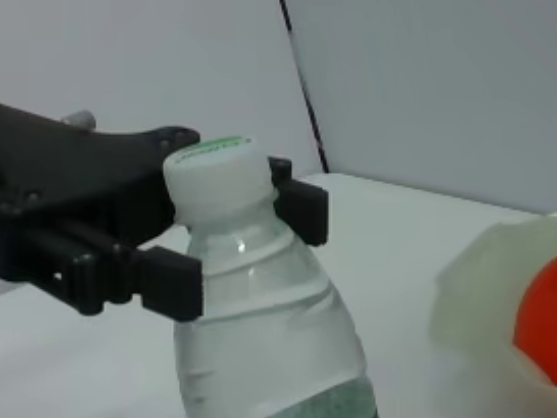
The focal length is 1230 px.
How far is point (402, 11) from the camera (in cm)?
86.2
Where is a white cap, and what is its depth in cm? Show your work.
Location: (221, 176)
Endpoints: (170, 192), (268, 164)
Size in the image = √((268 − 170)² + (192 − 164)²) = 102 px
Physical size ≈ 3.1 cm
Distance = focal length × physical size / size in the image = 1230 × 3.1 / 102 = 37.4 cm
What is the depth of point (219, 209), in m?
0.371
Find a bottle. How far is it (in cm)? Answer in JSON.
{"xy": [278, 404], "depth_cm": 37.6}
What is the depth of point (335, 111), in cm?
100.4
